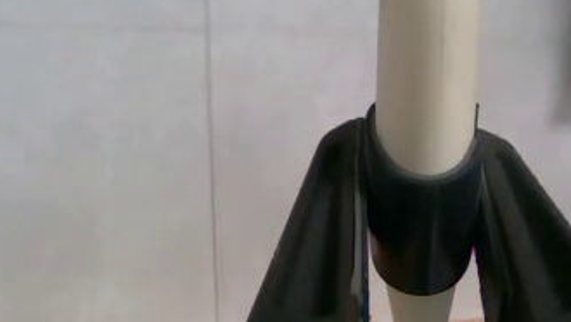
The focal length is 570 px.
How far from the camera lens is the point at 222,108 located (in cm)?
64.4

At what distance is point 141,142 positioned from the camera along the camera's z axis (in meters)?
0.650

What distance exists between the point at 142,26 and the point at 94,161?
0.160 m

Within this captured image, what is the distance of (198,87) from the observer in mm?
632

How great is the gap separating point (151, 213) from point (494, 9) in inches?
18.51

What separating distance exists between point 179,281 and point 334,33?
362 millimetres

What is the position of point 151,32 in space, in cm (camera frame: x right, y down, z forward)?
(-13.5, -13.3, 60.5)

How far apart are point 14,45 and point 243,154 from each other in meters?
0.252

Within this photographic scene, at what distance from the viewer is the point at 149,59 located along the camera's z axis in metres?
0.616

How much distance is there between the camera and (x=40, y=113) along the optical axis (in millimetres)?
626

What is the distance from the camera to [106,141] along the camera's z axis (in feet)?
2.115

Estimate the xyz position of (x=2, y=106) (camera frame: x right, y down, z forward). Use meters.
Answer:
(-0.285, -0.056, 0.620)

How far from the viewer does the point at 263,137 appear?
0.662 metres

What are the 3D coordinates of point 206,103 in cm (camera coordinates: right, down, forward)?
(-8.4, -6.4, 64.0)

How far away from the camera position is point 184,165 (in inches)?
26.20

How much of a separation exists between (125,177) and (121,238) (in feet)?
0.260

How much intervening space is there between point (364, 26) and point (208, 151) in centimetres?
22.7

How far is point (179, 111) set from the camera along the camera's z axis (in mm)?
641
